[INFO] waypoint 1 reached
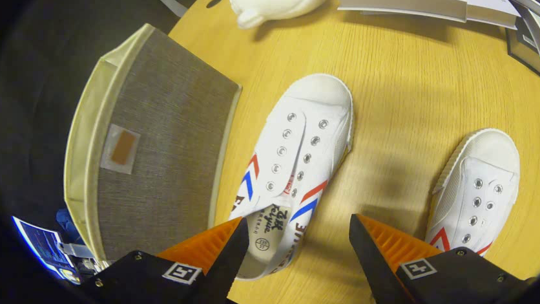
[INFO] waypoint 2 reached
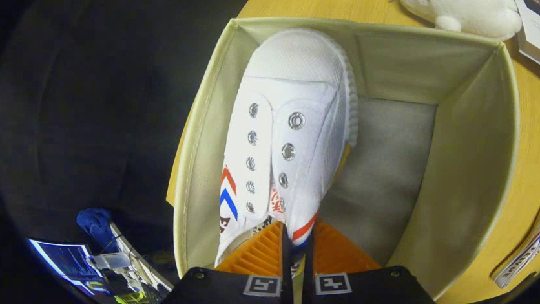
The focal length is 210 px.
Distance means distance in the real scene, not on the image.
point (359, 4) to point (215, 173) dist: 14.3 inches.
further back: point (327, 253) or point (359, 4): Point (359, 4).
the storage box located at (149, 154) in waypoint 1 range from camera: 7.3 inches.
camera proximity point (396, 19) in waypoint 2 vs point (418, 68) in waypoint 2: Point (418, 68) in waypoint 2.
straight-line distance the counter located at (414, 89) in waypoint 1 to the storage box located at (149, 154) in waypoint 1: 11.3 inches.
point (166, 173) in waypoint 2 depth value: 30.9 inches.
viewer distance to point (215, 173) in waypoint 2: 6.7 inches.
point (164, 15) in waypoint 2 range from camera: 20.4 inches.
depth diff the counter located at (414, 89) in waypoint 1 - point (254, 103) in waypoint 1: -3.8 inches.
